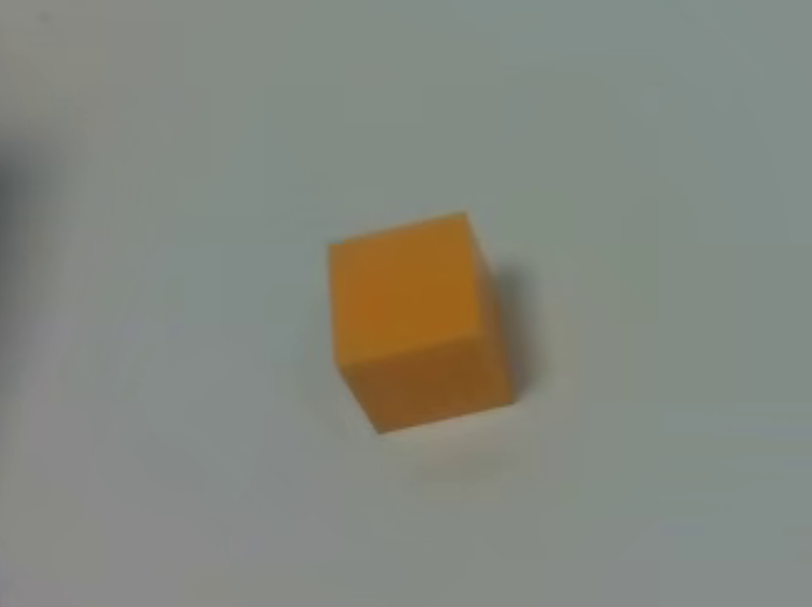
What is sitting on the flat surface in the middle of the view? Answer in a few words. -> An orange cube
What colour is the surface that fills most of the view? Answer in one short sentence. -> The surface is a pale grey.
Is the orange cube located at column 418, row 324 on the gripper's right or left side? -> Left.
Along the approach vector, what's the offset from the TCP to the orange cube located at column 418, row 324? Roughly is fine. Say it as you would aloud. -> Twenty-four centimetres.
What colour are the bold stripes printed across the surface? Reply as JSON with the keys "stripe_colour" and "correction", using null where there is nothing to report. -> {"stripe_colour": null, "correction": "The surface is plain, with no bold stripes printed on it."}
